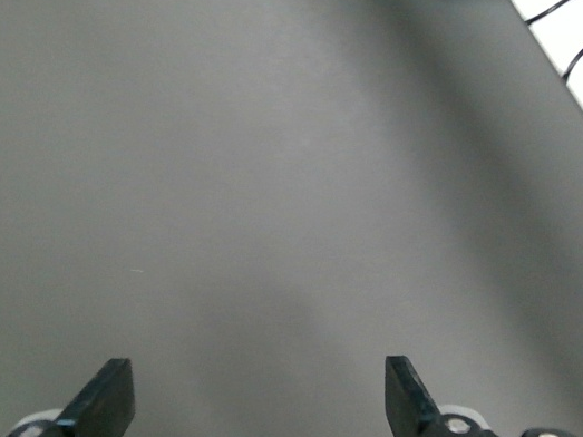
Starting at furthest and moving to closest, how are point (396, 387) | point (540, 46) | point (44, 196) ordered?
1. point (44, 196)
2. point (540, 46)
3. point (396, 387)

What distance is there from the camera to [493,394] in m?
0.536

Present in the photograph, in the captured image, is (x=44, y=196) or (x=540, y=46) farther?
(x=44, y=196)

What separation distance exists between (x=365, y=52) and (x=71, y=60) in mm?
360

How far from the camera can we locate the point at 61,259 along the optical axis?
550 millimetres

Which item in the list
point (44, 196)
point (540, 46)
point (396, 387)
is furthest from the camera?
point (44, 196)

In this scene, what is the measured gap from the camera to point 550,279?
523 mm

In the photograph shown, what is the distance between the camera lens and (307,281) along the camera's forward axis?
0.537 m

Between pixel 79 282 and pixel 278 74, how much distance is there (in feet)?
1.194

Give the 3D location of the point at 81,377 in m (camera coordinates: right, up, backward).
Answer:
(-0.275, -0.208, -0.559)

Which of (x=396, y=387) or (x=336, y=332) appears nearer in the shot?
(x=396, y=387)

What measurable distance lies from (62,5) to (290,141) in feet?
1.073

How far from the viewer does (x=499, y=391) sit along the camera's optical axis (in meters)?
0.535

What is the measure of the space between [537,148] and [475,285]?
179 millimetres

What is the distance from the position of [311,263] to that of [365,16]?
0.303m

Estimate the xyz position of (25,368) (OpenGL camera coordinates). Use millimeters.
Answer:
(-352, -198, -561)

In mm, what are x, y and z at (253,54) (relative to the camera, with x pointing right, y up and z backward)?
(-46, 198, -521)

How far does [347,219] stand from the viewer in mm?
529

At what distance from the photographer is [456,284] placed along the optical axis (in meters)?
0.529

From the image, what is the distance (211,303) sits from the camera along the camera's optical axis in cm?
54.4

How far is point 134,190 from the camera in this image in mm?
539

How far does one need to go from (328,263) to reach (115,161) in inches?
11.60
